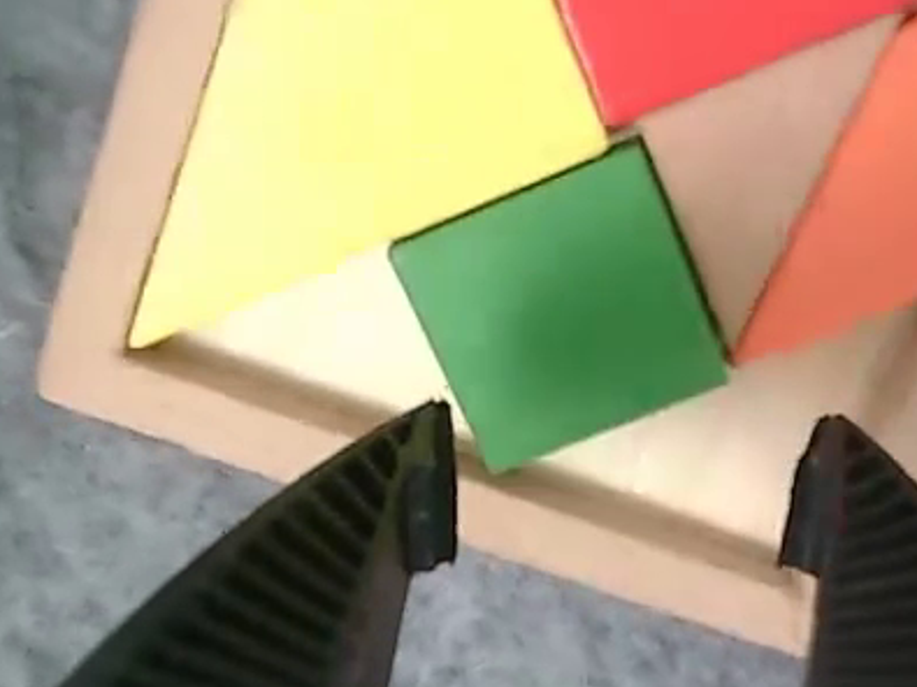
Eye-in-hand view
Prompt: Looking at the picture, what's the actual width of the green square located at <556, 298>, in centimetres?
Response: 3.7 cm

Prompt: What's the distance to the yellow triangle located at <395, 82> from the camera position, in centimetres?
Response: 13.3 cm

